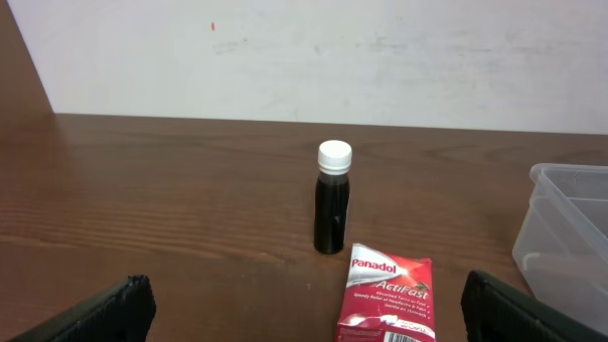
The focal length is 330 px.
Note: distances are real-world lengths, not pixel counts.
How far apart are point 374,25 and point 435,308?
0.42 meters

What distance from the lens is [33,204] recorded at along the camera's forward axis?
0.40 metres

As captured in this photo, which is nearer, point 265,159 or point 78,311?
point 78,311

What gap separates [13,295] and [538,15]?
73.6 cm

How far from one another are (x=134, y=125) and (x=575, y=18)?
75.1 cm

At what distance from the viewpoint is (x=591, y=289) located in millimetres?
227

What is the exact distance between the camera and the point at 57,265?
317mm

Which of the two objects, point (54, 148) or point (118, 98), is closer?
point (54, 148)

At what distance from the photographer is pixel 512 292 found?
0.08 metres

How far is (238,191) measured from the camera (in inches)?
16.76

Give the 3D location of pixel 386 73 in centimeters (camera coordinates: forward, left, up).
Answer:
(55.8, -13.9, 16.5)

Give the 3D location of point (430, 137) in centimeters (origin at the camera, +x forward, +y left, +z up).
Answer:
(56.9, -21.9, 5.9)

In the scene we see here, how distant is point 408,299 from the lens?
0.25 meters

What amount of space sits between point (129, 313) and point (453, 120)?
2.004ft

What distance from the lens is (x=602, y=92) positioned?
0.55m

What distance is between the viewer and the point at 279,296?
0.952 feet

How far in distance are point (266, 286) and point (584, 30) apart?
1.961ft

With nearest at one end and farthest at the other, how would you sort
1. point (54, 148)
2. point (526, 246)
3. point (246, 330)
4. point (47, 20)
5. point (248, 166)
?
point (246, 330) → point (526, 246) → point (248, 166) → point (54, 148) → point (47, 20)

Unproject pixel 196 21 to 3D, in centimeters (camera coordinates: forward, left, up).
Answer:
(54.0, 17.8, 24.8)

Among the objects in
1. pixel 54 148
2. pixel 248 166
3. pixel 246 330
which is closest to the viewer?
pixel 246 330

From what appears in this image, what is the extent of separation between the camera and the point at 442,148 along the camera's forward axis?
536mm

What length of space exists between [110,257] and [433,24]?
543 mm

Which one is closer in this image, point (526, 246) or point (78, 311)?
point (78, 311)
